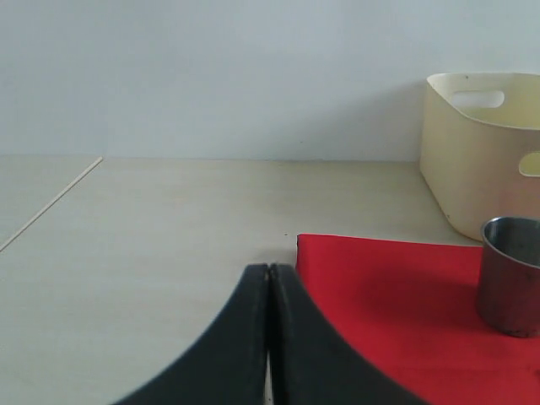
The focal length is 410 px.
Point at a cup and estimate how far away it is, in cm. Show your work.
Position in the image: (512, 275)
Opposite edges: (507, 217), (507, 334)
Apparent span = 334 - 217 = 117 px
Real span ≈ 10.2 cm
Distance from the camera = focal length × real span / apparent span = 410 × 10.2 / 117 = 35.7 cm
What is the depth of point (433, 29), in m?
0.598
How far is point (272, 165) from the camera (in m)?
0.690
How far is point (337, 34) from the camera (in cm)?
61.0
